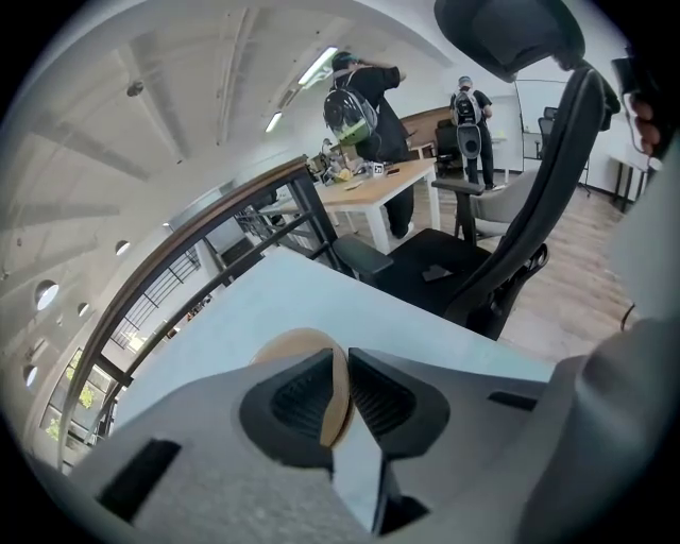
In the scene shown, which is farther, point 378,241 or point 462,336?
point 378,241

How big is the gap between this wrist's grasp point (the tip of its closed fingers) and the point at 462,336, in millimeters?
123

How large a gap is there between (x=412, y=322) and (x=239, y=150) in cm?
683.2

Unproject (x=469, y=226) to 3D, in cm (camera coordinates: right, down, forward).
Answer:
(59.9, -21.2, 60.8)

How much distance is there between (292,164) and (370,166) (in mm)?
593

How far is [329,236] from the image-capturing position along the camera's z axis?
76.9cm

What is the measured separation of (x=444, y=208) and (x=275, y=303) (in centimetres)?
240.4

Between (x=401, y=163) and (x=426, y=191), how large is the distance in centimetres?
188.9

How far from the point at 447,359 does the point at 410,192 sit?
1629 mm

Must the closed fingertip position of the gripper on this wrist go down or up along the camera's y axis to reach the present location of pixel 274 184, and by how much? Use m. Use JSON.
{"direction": "up", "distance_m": 0.391}

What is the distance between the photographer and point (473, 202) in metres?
0.55

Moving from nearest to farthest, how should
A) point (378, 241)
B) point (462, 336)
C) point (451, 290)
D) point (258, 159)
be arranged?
point (462, 336) → point (451, 290) → point (378, 241) → point (258, 159)

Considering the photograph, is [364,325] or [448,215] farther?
[448,215]

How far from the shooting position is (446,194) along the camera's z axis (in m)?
2.12

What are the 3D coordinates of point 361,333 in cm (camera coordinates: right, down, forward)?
(2.7, 7.3, 18.7)

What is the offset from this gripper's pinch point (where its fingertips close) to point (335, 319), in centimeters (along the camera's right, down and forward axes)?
(-1.3, 1.1, 10.8)

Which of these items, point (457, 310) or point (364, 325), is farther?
point (457, 310)

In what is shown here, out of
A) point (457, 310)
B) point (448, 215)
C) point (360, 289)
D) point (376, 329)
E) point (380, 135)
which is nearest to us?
point (376, 329)

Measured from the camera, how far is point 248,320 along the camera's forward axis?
0.939ft

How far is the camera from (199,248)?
355.1cm

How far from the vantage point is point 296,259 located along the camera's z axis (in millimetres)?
404

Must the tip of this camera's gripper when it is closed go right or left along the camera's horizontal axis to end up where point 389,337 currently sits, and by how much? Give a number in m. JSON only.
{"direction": "right", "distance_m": 0.049}

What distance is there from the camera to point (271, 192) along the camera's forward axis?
1.831 ft

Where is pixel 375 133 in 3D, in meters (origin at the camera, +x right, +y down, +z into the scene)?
(0.261, -1.000, 0.921)

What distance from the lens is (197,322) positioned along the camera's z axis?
0.36 m

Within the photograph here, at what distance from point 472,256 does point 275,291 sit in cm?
75.1

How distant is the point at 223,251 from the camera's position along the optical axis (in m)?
5.43
